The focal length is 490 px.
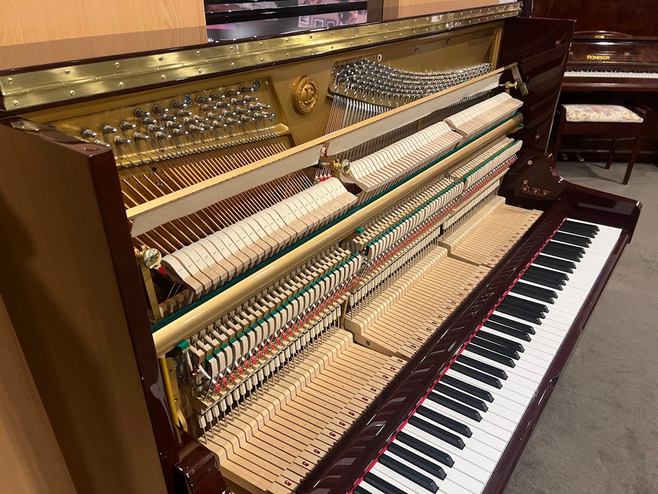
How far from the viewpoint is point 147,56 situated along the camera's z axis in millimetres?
930

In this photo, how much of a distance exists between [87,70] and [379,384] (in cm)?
114

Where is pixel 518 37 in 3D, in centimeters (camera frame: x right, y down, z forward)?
(97, -107, 248)

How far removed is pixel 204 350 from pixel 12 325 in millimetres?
466

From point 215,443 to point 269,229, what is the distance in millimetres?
576

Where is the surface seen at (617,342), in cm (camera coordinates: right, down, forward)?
(187, 62, 314)

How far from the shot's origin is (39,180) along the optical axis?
0.78 metres

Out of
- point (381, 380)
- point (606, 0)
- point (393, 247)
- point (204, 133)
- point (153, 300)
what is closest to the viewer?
point (153, 300)

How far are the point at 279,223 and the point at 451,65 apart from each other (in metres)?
1.38

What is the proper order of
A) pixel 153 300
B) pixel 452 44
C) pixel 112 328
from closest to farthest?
pixel 112 328 < pixel 153 300 < pixel 452 44

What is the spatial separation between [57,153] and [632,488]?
268 cm

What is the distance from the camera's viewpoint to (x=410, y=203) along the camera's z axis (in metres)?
1.92

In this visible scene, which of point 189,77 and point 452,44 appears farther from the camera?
point 452,44

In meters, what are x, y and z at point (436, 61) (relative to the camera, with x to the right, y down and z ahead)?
(0.46, -0.79, 2.07)

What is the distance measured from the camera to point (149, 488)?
1037 mm

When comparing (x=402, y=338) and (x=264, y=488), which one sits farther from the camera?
(x=402, y=338)

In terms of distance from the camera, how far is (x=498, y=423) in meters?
1.47

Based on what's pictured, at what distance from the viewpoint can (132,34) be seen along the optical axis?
109 centimetres

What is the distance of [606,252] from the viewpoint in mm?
2365

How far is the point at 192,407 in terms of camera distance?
123 centimetres

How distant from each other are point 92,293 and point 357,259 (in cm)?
89

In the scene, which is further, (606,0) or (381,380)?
(606,0)

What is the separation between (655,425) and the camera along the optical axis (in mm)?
2551
